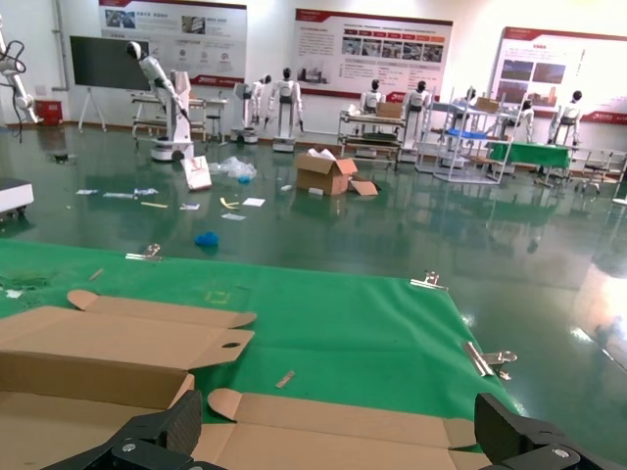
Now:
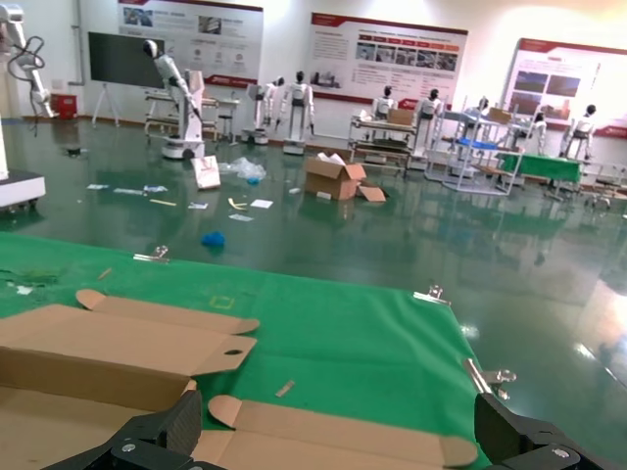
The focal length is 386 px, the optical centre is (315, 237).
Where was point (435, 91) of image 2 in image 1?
[422, 83]
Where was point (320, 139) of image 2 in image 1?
[310, 135]
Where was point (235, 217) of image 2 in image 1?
[228, 217]
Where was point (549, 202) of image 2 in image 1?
[539, 189]
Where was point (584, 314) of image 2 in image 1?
[579, 298]
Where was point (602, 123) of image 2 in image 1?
[588, 109]
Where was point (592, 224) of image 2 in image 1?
[582, 209]
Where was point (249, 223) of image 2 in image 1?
[242, 222]
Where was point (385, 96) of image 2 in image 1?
[373, 90]
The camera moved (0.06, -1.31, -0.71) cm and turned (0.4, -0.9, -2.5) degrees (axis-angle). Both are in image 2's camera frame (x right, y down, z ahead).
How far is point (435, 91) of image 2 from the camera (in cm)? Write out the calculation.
Same point in image 1: (422, 83)
Lens distortion: small
Without the rotation = (422, 83) rotated by (-0.4, 0.9, 2.5) degrees = (435, 90)
Shift in y = 90 − 91 = -1 px, too small to triangulate
Depth ≈ 569.8 cm
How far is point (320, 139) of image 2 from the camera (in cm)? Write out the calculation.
Same point in image 1: (310, 135)
Lens distortion: small
Without the rotation = (310, 135) rotated by (-0.4, 0.9, 2.5) degrees = (320, 138)
Shift in y = 138 − 139 = -1 px, too small to triangulate
Depth ≈ 632.7 cm
